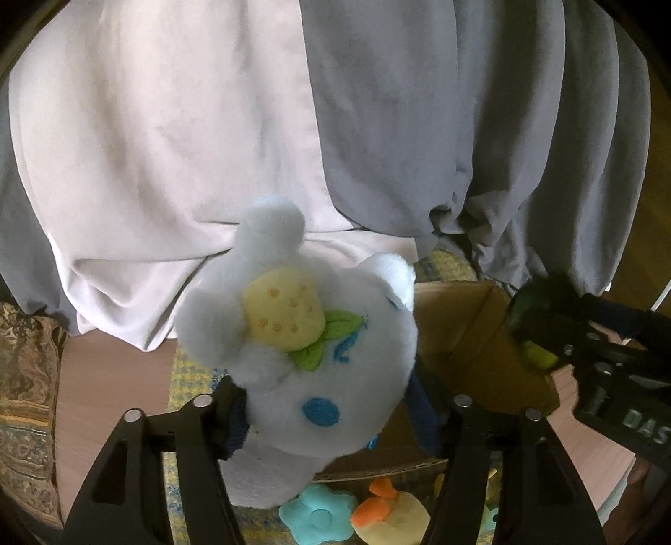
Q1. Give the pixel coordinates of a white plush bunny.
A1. (310, 356)

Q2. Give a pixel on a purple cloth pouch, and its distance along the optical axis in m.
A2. I can't spot any purple cloth pouch.

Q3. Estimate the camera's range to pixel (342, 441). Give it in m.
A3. approx. 0.074m

